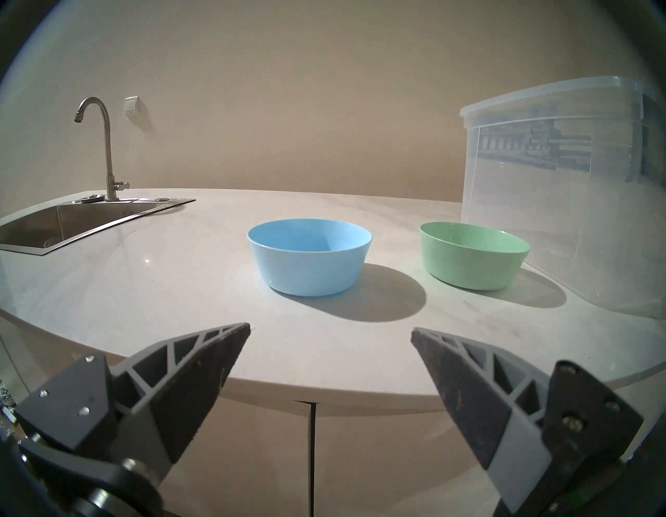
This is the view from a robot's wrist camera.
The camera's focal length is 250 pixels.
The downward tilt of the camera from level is 21°.
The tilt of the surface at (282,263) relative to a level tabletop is 75°.
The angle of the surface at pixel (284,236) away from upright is 19°.
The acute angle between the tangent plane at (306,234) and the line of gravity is 16°.
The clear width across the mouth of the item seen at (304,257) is 4 in.
